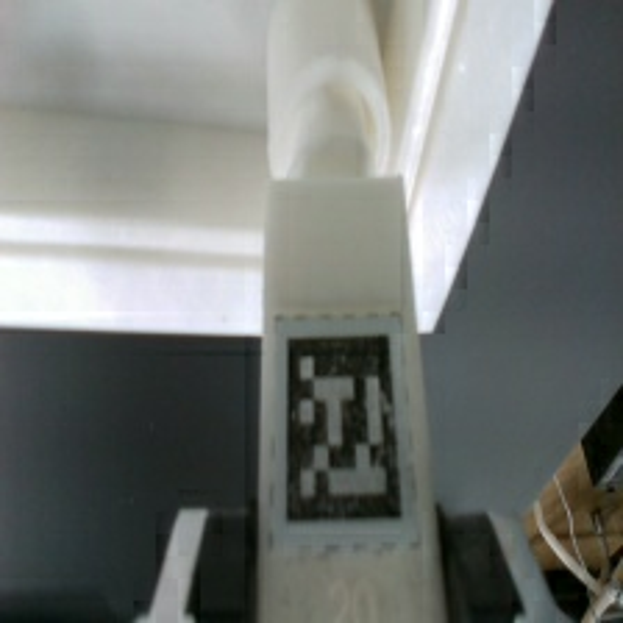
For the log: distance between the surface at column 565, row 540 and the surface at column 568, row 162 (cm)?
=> It's about 255 centimeters.
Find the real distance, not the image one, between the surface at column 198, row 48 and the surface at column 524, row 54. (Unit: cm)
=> My estimate is 9 centimeters.
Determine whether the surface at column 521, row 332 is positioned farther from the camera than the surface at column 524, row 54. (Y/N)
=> Y
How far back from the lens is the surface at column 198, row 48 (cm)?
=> Depth: 13 centimeters.
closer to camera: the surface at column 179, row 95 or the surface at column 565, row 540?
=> It looks like the surface at column 179, row 95 is nearer.
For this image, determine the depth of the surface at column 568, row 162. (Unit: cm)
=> Roughly 17 centimeters from the viewpoint.
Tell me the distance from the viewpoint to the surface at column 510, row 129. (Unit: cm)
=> Roughly 16 centimeters.
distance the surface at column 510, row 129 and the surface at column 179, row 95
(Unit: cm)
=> Just about 11 centimeters.
